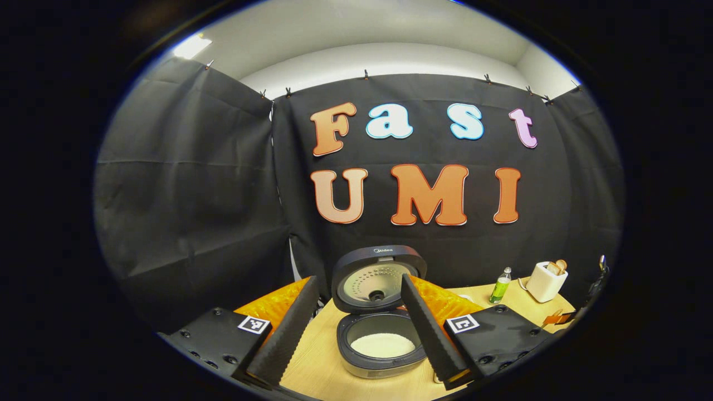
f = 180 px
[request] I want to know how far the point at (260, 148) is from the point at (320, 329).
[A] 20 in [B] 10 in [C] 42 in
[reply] [C] 42 in
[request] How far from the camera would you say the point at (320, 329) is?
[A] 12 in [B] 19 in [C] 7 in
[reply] [B] 19 in
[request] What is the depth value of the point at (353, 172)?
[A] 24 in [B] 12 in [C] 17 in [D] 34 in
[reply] [D] 34 in
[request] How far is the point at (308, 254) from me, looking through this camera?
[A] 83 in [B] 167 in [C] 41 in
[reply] [C] 41 in
